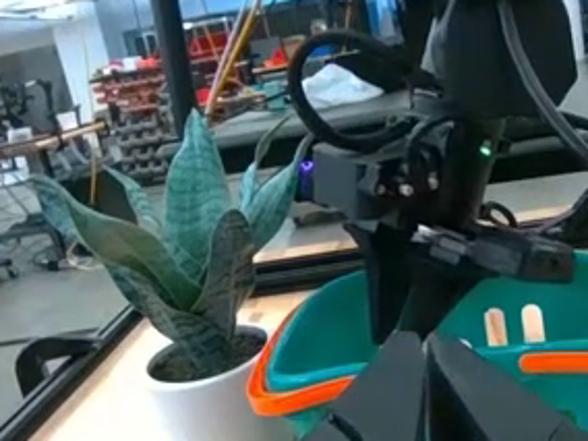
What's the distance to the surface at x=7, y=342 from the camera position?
124.1 inches.

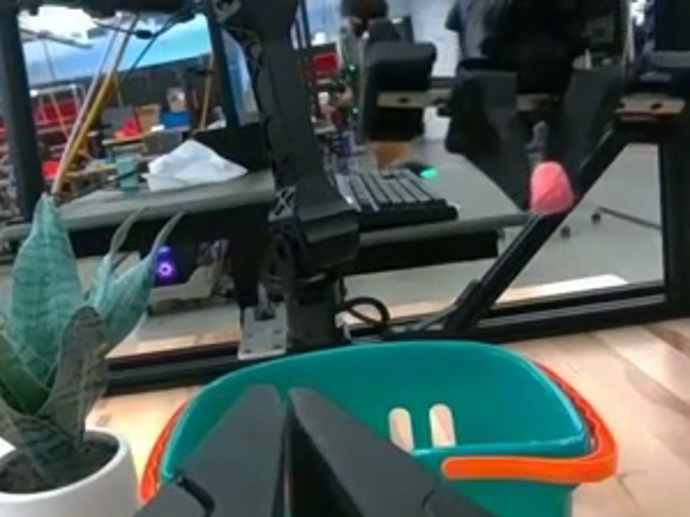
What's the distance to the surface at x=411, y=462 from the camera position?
3.2 inches.

